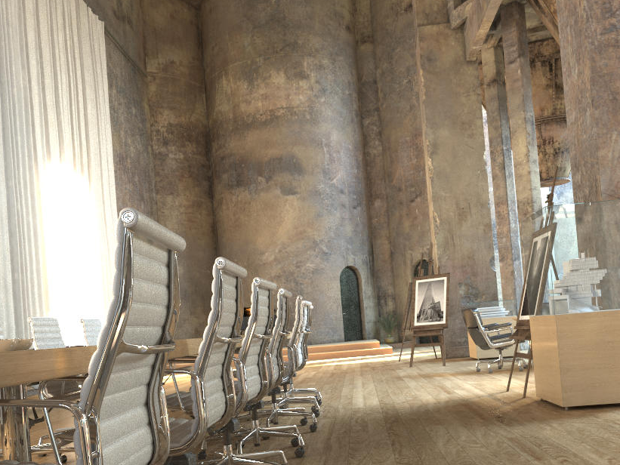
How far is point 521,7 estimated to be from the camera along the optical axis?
499 inches

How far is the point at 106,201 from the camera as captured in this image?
1569 centimetres

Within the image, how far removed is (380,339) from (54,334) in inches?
658

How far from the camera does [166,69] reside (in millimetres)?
21318

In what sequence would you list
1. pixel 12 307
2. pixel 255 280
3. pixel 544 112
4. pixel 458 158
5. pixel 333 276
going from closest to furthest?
pixel 255 280, pixel 12 307, pixel 458 158, pixel 544 112, pixel 333 276

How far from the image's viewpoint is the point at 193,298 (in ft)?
67.1

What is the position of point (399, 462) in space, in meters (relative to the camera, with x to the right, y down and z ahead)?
(0.49, 1.24, 3.49)

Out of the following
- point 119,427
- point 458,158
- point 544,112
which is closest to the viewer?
point 119,427

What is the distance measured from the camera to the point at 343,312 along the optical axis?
19967 mm

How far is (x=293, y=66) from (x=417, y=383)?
1435 cm

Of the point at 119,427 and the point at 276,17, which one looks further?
the point at 276,17

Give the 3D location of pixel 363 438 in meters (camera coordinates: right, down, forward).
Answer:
(0.36, 1.38, 4.35)

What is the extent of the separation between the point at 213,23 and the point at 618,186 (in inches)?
697

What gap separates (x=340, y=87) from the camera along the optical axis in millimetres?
21094

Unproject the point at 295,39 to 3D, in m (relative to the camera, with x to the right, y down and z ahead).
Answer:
(-0.43, -5.67, 20.64)

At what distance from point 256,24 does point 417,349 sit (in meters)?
10.7

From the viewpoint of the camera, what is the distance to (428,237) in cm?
1989

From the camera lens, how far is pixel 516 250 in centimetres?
1388

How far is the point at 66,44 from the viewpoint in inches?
570

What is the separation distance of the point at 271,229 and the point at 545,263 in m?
35.3

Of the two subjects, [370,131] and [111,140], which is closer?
[111,140]

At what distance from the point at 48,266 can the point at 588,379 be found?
10129mm

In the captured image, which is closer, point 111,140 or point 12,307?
point 12,307
